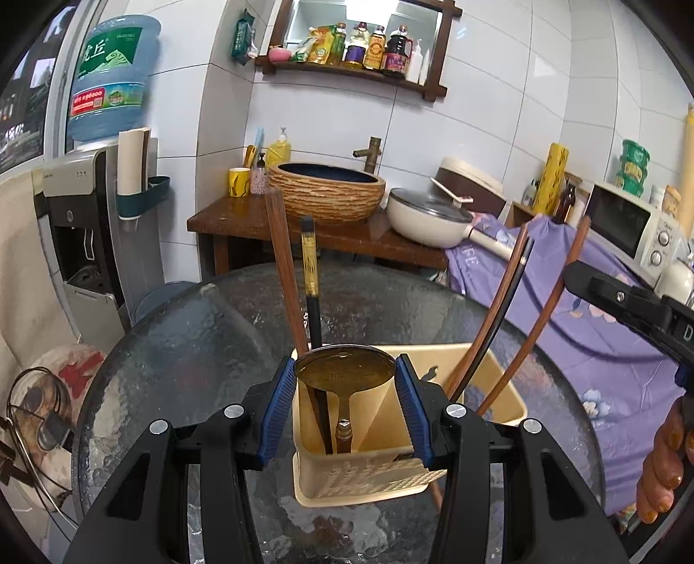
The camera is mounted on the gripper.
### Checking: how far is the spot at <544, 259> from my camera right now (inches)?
The depth is 30.6 inches.

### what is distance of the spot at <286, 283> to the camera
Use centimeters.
The depth is 12.2 centimeters.

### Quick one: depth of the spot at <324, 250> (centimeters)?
Somewhere near 75.4 centimeters.

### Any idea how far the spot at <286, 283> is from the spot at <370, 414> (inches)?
Around 5.2 inches.

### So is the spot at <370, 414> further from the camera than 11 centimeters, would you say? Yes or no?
Yes.

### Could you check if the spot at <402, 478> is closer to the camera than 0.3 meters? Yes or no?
Yes.

